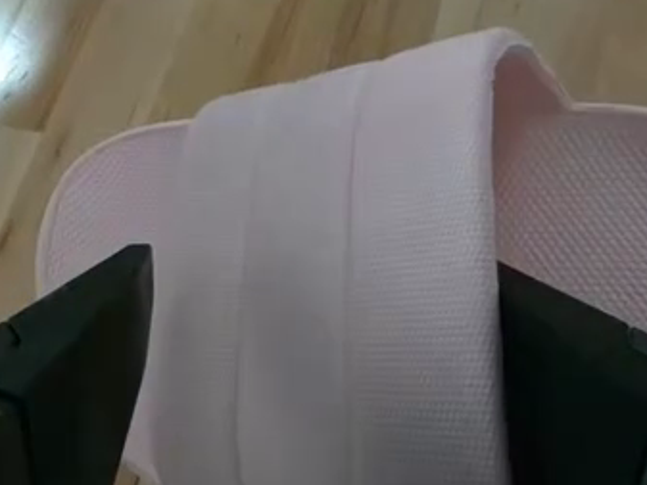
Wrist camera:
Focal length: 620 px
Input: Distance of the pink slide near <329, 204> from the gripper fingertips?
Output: Approximately 0.014 metres
